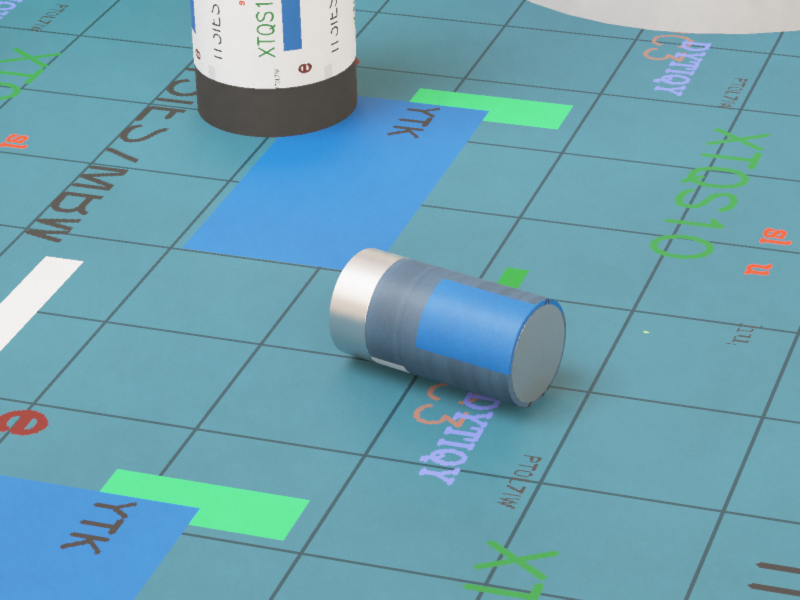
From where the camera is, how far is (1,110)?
781mm

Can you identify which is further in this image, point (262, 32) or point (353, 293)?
point (262, 32)

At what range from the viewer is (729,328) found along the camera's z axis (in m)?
0.66

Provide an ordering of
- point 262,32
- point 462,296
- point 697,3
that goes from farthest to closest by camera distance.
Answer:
point 697,3
point 262,32
point 462,296

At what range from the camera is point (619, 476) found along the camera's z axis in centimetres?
60.0

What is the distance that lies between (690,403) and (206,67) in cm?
20.1

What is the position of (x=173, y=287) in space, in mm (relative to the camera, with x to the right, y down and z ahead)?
(-57, -3, 683)

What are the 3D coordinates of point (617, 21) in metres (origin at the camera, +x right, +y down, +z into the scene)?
(0.066, -0.085, 0.824)

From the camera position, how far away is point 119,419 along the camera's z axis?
62.7cm

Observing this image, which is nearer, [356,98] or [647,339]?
[647,339]

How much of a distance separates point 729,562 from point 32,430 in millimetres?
165

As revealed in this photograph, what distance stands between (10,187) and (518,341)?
0.19 meters

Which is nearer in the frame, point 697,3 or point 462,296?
point 462,296

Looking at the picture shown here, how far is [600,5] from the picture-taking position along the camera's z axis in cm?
82.4

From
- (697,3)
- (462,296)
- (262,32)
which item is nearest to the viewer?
(462,296)

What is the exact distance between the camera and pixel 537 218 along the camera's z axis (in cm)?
71.2

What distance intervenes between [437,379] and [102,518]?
8.8cm

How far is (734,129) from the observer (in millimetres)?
757

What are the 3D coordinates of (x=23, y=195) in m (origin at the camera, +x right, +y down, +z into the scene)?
(-0.102, -0.028, 0.732)

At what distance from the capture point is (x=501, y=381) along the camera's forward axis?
61.5 centimetres

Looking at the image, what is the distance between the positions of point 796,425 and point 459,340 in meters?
0.08

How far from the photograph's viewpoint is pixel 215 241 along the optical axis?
0.70 m

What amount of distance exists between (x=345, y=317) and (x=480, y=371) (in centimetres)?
3.8
